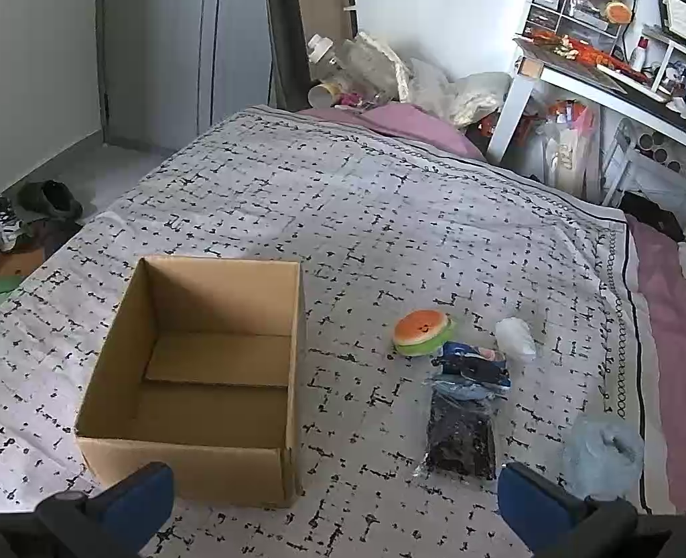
Say how far point [625, 192] is from the open cardboard box located at [202, 369]. A rough figure will do. Approximately 1271 mm
Point [137, 168] closer than 800 mm to the lens? No
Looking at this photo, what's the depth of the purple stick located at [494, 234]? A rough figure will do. No purple stick visible
Can you tell me which is farther away, point [506, 552] or point [468, 0]? Point [468, 0]
distance camera the bed located at [410, 215]
A rough figure will do. Approximately 713 mm
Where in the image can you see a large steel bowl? Not in the image
